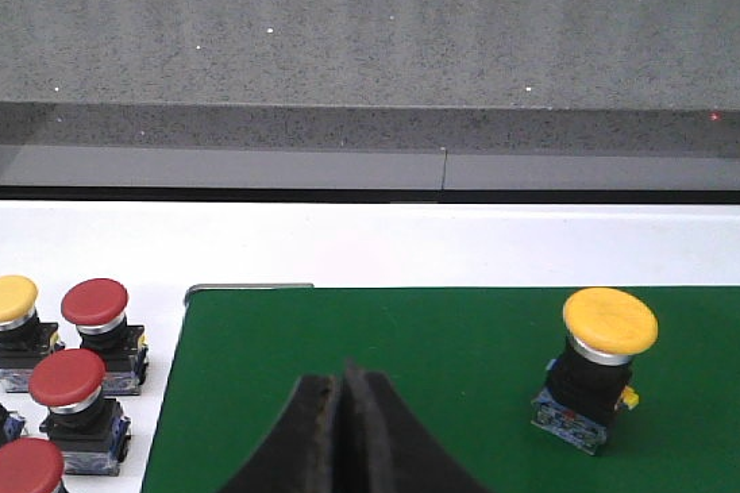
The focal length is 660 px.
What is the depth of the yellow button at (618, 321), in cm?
27.6
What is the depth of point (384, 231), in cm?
56.2
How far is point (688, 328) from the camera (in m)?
0.38
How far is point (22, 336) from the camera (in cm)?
40.3
